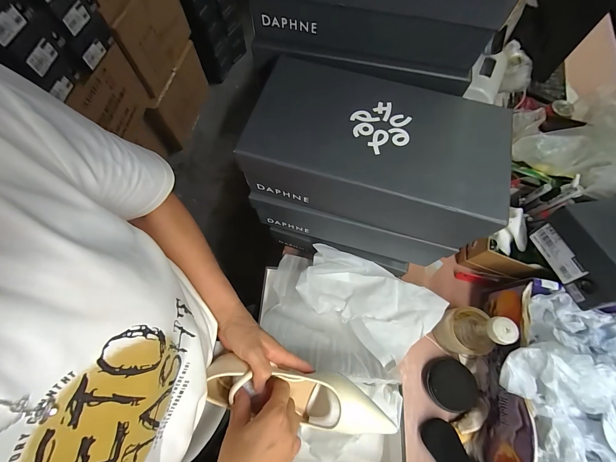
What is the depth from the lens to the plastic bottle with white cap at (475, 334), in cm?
50.7
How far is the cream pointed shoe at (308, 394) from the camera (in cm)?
36.6
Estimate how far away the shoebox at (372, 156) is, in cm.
34.6
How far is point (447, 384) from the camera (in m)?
0.529
